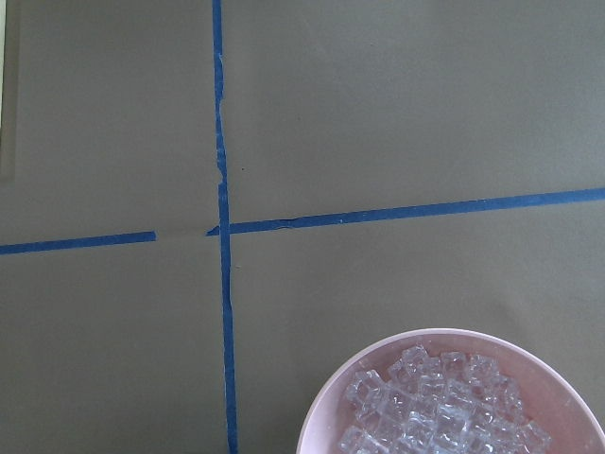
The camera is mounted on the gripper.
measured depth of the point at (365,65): 42.4 centimeters
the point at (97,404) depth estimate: 43.0 centimeters
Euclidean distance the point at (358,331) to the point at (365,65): 25.3 centimeters
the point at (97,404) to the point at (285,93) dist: 35.9 centimeters
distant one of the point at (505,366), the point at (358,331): the point at (358,331)
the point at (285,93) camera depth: 43.4 centimeters
